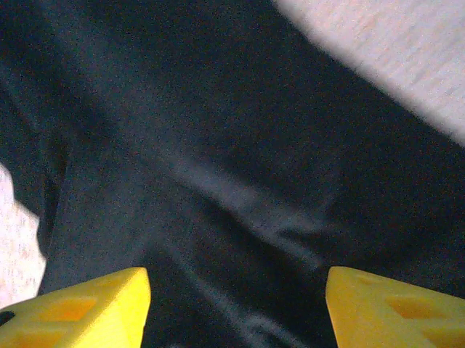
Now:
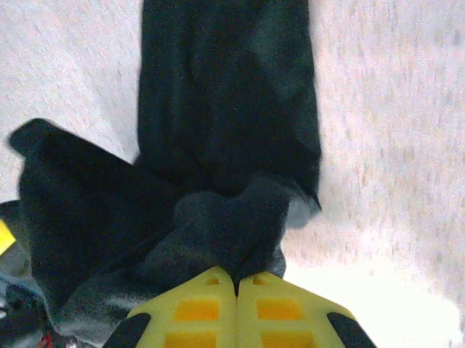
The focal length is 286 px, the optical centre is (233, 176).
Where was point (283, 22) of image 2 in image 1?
out of view
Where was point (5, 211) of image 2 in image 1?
moved
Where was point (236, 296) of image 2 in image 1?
on the gripper
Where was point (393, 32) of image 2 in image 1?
out of view
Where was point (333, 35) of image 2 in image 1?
out of view
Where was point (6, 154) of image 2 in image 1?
out of view
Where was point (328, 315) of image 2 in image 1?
on the gripper
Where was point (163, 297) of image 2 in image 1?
on the gripper
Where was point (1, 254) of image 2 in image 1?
out of view
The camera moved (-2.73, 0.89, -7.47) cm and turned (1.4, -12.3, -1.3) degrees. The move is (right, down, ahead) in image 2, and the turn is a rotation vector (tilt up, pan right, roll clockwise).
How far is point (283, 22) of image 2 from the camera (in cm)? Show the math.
In image 1: out of view, so can't triangulate
Estimated depth ~ 23.0 cm
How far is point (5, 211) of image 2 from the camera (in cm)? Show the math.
In image 1: it moved, so can't triangulate
Estimated depth ~ 18.2 cm
